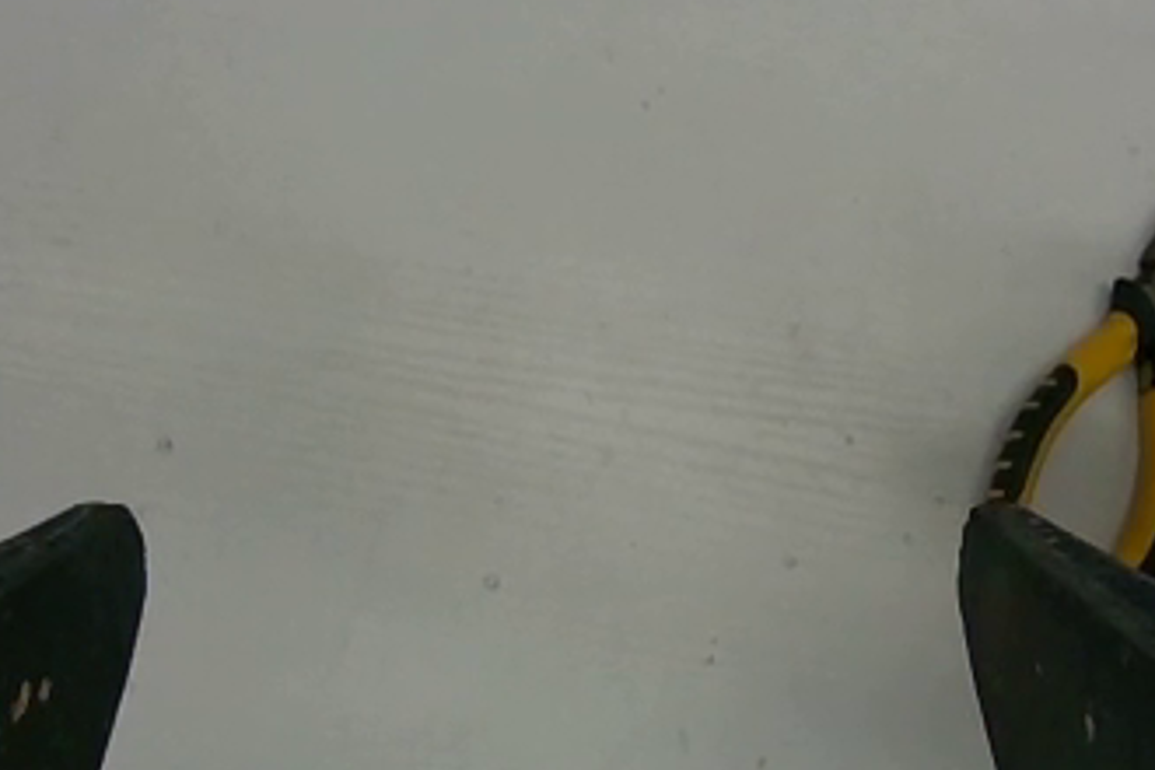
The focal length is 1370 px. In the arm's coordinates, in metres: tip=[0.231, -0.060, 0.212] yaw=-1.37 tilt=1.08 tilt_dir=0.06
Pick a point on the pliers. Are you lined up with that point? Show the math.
Pliers: pixel (1146, 330)
Where the gripper would land if lowered vertically: (383, 589)
Gap right in the picture ≈ 0.227 m
Gap up in the picture ≈ 0.077 m
Picture right, in the arm's axes = (cos(yaw), sin(yaw)) = (cos(-1.37), sin(-1.37)) = (0.199, -0.980)
Picture up, in the arm's axes = (-sin(yaw), cos(yaw)) = (0.980, 0.199)
Move = gap right * picture right + gap up * picture up = 0.227 * (0.199, -0.980) + 0.077 * (0.980, 0.199) = (0.121, -0.207) m
Target = tip + move = (0.231, -0.060) + (0.121, -0.207) = (0.352, -0.267) m
Length of the move = sqrt(0.121^2 + (-0.207)^2) = 0.240 m
Lined up (within 0.02 m)? 0.240 >= 0.02, so no
